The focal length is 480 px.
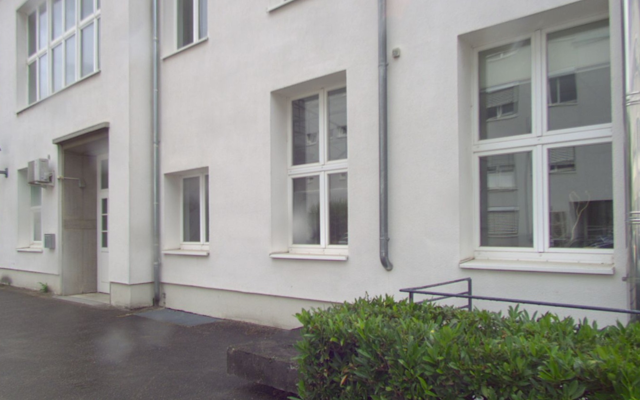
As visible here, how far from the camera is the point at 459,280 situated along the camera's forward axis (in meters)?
5.25

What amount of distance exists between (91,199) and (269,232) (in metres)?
6.05

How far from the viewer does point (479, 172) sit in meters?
5.58

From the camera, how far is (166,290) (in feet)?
28.3

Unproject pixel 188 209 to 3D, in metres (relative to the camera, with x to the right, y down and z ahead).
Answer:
(-2.60, 0.17, 9.15)

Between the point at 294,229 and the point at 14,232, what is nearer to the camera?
the point at 294,229

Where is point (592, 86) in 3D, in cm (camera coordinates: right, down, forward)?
(310, -127, 597)

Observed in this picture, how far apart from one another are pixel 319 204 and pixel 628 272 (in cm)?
447

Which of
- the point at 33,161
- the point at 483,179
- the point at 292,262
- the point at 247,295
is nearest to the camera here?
the point at 483,179

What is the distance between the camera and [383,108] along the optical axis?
5892mm

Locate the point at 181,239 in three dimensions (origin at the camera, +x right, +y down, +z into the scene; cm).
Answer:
(-267, 74, 890)

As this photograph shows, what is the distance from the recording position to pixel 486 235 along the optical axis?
18.0 feet

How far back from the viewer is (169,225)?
8699 millimetres

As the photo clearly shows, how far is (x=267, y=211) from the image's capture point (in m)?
7.02

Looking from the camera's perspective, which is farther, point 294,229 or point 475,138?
point 294,229

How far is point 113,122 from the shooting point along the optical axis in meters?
8.84

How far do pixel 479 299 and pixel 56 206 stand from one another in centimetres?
933

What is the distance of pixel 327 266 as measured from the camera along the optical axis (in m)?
6.29

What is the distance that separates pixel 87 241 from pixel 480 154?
29.3 feet

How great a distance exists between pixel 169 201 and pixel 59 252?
367cm

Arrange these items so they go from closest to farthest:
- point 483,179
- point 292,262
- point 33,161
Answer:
point 483,179
point 292,262
point 33,161

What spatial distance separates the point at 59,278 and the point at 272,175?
6.50 m

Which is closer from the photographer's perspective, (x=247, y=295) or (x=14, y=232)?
(x=247, y=295)
